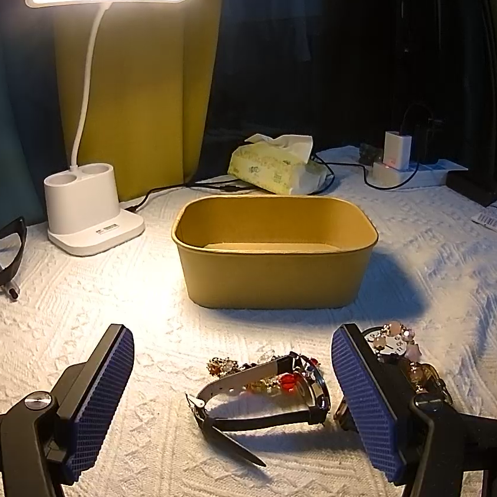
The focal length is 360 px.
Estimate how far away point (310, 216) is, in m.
0.357
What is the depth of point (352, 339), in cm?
10.3
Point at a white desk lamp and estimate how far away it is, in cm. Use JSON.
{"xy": [88, 221], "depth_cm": 39.5}
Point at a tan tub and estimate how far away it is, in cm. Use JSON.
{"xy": [317, 231], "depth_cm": 36.1}
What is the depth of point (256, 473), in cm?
15.4
